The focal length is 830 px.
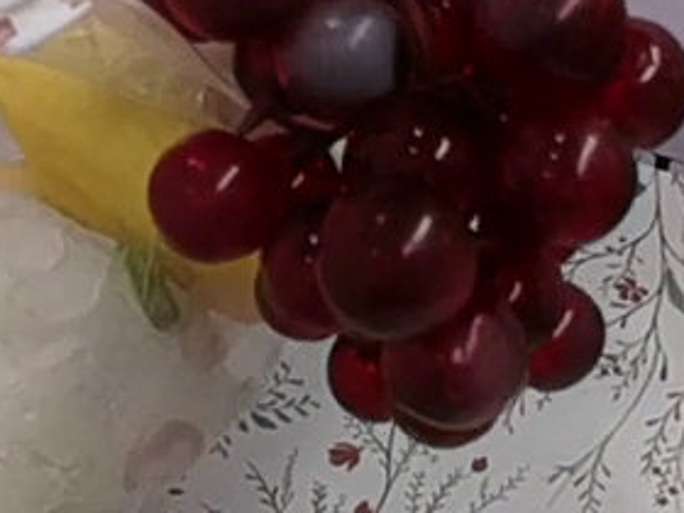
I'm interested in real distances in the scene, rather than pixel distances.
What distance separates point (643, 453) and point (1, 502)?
228mm

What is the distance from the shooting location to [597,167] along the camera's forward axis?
0.118 m

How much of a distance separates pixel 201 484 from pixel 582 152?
0.213m

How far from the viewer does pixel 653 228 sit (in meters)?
0.397

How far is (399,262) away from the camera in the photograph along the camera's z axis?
0.113 metres

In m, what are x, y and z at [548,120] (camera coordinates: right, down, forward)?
(0.031, -0.020, 0.122)

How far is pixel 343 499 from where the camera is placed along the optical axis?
0.284m

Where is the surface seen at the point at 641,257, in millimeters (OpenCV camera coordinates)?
(143, 0, 380)

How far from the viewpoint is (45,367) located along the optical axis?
18.2 cm

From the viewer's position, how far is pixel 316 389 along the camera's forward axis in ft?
1.054

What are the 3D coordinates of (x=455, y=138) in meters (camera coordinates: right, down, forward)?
(0.017, -0.018, 0.126)

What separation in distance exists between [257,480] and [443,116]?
0.197 meters

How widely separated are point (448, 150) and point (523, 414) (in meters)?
0.209

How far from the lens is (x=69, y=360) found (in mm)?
185

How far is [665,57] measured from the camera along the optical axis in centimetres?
11.8

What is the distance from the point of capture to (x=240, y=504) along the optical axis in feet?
0.924
